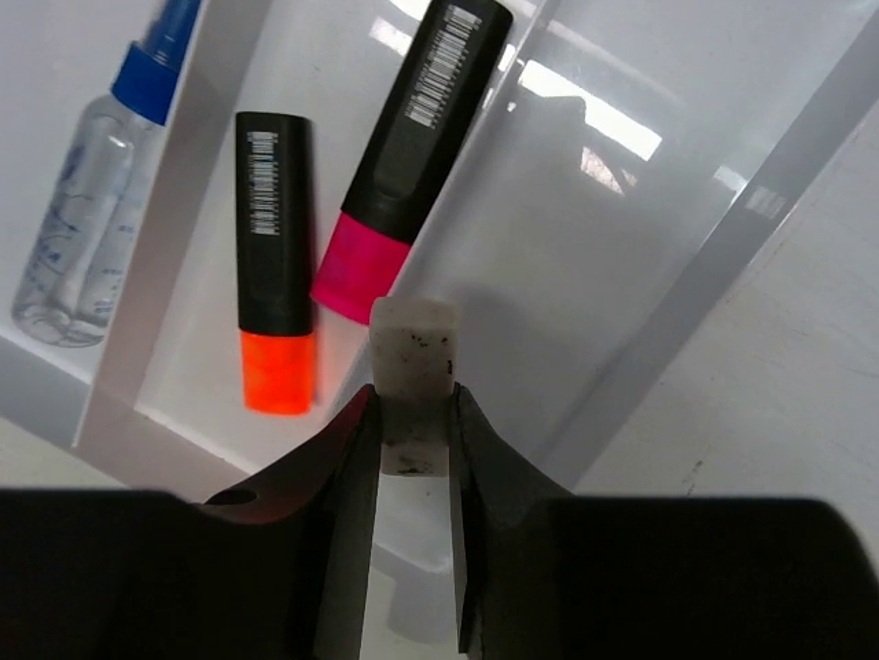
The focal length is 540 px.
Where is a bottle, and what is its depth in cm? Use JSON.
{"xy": [74, 271], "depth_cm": 18.1}
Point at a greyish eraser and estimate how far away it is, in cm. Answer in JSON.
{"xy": [414, 330], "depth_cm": 13.3}
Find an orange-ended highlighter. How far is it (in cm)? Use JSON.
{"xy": [272, 143], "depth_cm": 16.9}
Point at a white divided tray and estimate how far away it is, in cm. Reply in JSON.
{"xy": [633, 113], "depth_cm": 16.0}
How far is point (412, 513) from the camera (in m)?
0.225
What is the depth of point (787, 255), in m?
0.169
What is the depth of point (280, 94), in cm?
17.5
